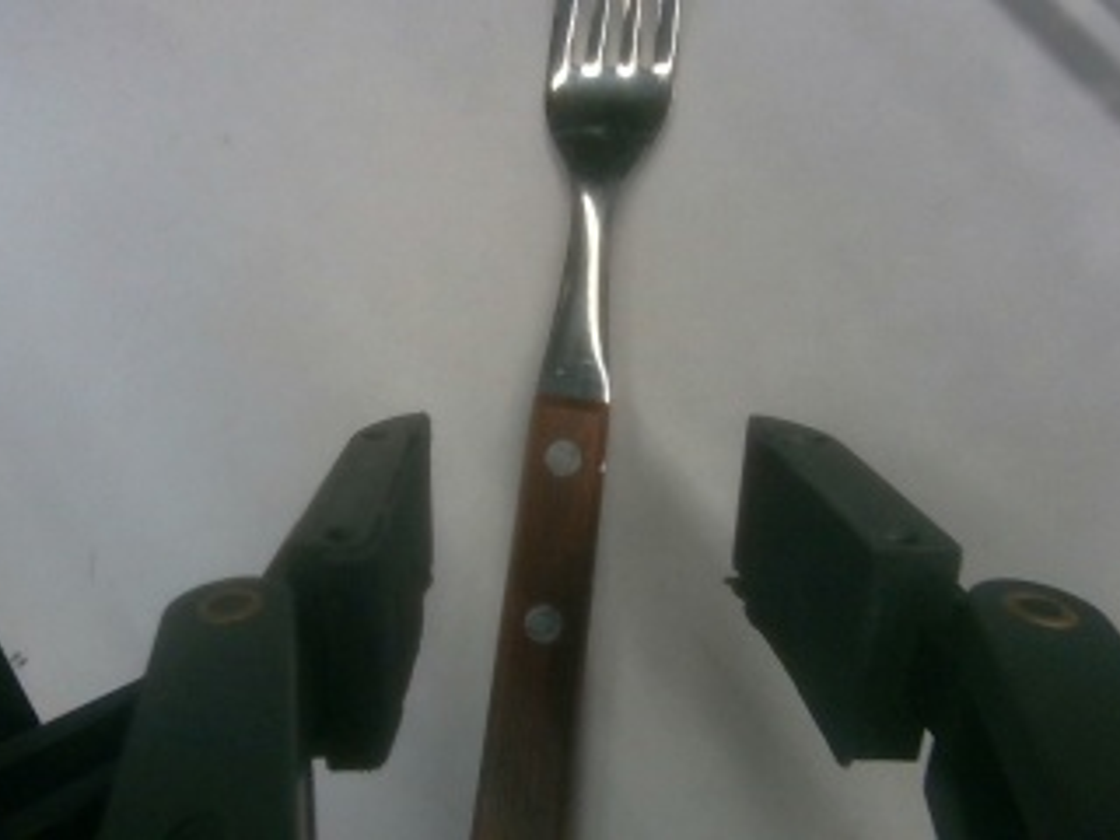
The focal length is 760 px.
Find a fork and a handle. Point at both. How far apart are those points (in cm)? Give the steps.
Fork: at (607, 92), depth ≈ 14.2 cm
Handle: at (551, 568), depth ≈ 12.7 cm
Gap across the image ≈ 8.7 cm
Depth gap = 14.2 - 12.7 = 1.5 cm
Distance = √(gap across the image² + depth gap²) = √(8.7² + 1.5²) = 8.8 cm
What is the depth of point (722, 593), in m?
0.13
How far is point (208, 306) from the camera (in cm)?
14.7
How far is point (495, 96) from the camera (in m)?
0.15
